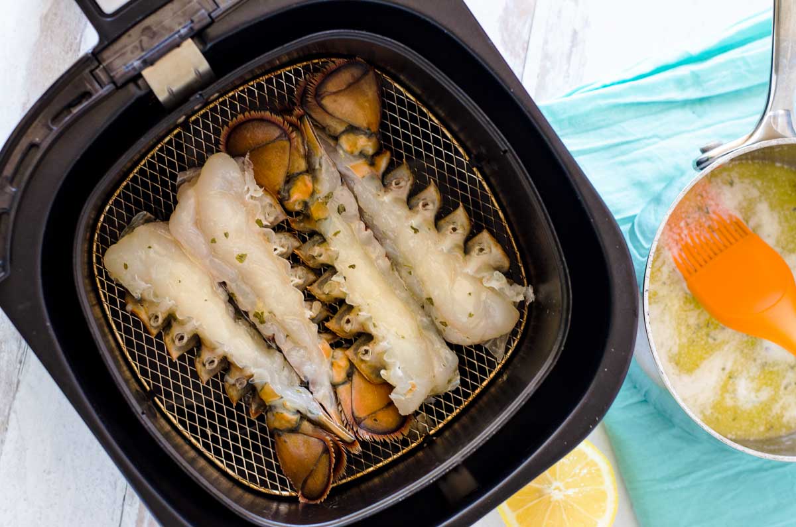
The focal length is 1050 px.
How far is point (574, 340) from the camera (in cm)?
49.0
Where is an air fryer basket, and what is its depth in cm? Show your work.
Position in the image: (209, 400)
Opposite edges: (164, 412), (435, 119)
Size in pixels = sqrt((435 - 164)^2 + (412 - 119)^2) = 399 px
True size: about 19.6 cm
Depth = focal length * true size / size in pixels = 1050 * 19.6 / 399 = 51.6 cm
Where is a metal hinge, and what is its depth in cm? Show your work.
Position in the image: (178, 74)
Opposite edges: (154, 91), (203, 56)
Size in pixels = sqrt((203 - 154)^2 + (91 - 56)^2) = 60 px
True size: about 2.7 cm
Depth = focal length * true size / size in pixels = 1050 * 2.7 / 60 = 47.2 cm
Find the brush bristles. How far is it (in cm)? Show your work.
Position in the image: (708, 242)
Opposite edges: (676, 265), (741, 220)
Size in pixels = sqrt((741 - 676)^2 + (265 - 220)^2) = 79 px
True size: about 3.9 cm
Depth = focal length * true size / size in pixels = 1050 * 3.9 / 79 = 51.8 cm
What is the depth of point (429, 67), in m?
0.48
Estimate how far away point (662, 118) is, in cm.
57.9
